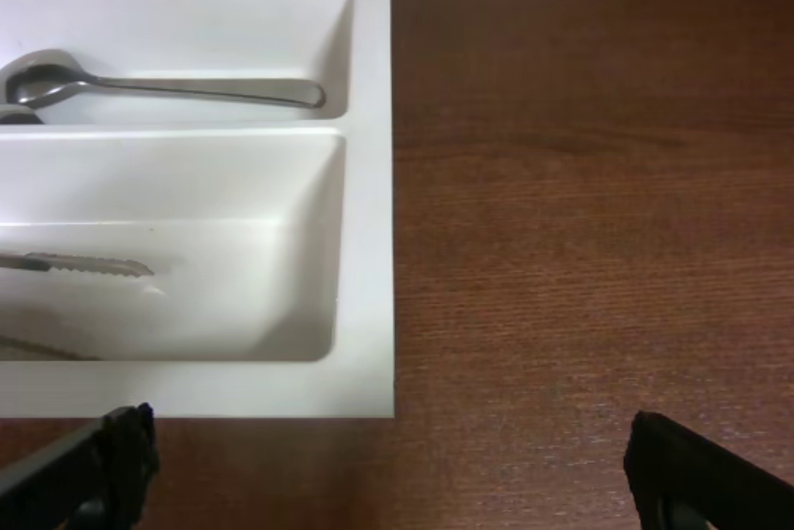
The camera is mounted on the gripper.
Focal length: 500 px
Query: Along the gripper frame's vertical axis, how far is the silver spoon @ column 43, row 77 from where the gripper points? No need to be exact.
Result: Up by 5 centimetres.
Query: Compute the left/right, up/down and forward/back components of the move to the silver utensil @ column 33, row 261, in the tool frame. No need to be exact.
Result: Left by 16 centimetres; down by 3 centimetres; forward by 13 centimetres.
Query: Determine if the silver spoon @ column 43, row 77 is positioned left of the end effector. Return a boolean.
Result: True
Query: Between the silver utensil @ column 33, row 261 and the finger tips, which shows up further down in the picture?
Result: The finger tips.
